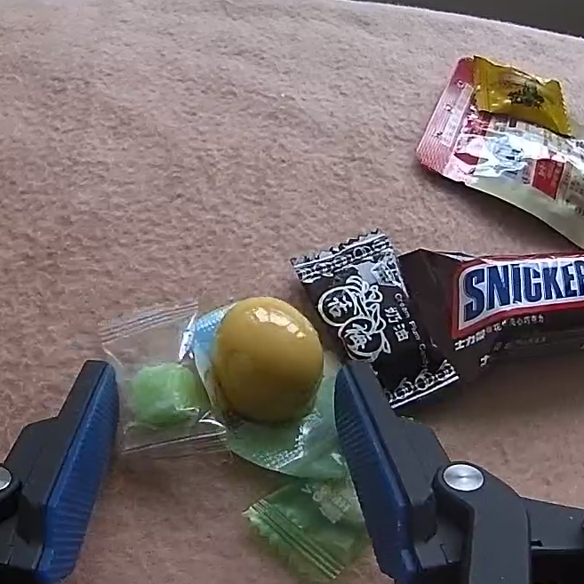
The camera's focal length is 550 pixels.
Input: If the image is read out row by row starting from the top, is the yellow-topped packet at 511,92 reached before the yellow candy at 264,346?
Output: yes
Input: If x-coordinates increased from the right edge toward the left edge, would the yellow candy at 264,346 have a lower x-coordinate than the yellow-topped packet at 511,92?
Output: no
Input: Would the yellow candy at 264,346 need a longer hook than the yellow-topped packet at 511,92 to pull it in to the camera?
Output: no
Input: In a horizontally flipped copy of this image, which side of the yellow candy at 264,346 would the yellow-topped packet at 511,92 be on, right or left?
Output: left
